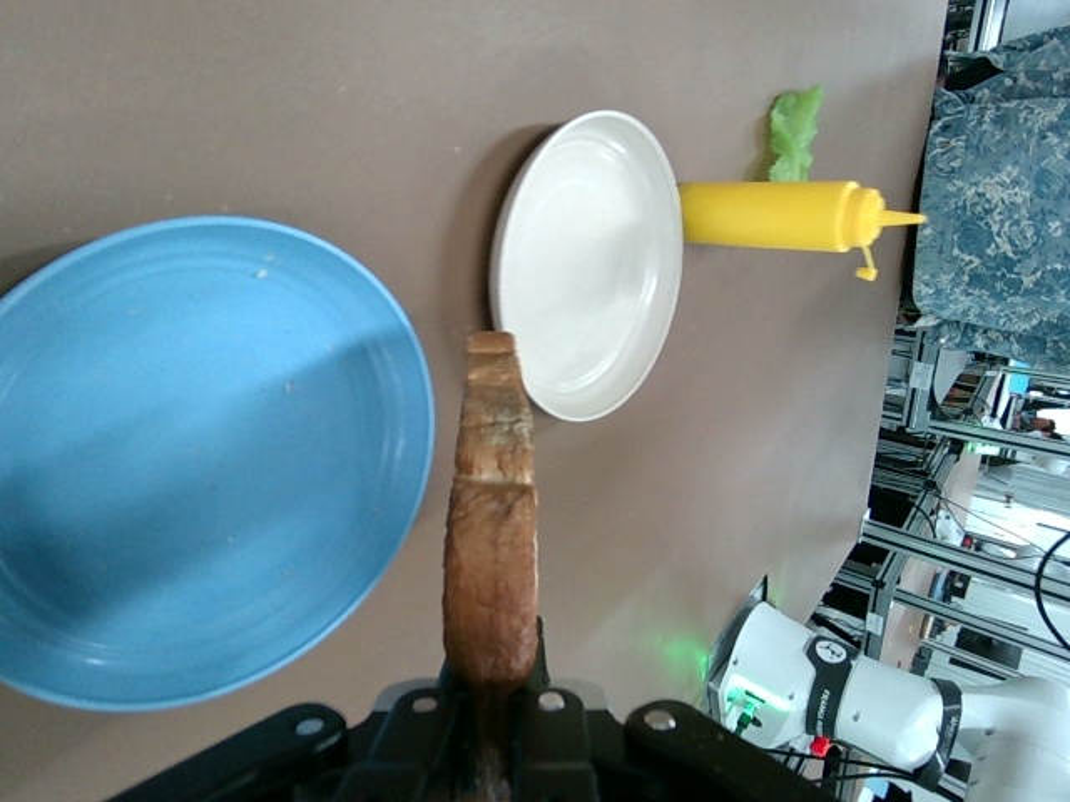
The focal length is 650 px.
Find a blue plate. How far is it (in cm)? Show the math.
Location: (218, 408)
Endpoints: (216, 218), (216, 694)
Span in pixels = 694 − 218 = 476 px
Actual span ≈ 20.2 cm
Distance from the camera = focal length × actual span / span in pixels = 650 × 20.2 / 476 = 27.6 cm
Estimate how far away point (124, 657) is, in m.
0.258
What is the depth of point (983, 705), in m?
0.793
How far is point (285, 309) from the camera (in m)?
0.291
